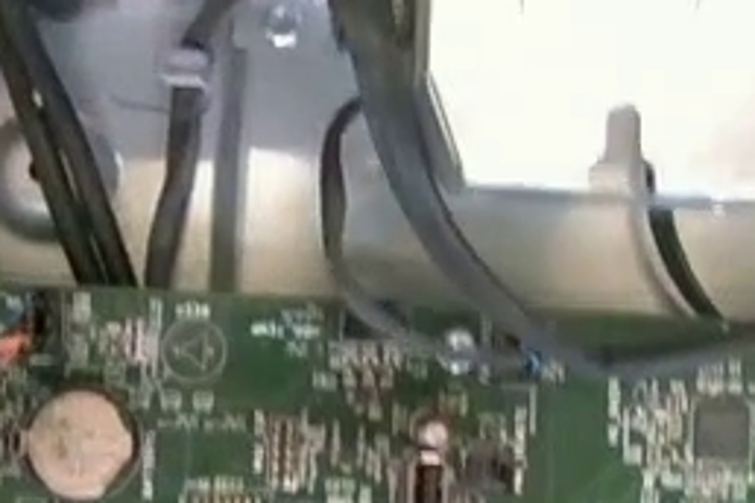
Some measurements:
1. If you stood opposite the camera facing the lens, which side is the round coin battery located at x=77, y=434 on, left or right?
right
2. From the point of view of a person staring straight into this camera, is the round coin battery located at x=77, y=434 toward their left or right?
right
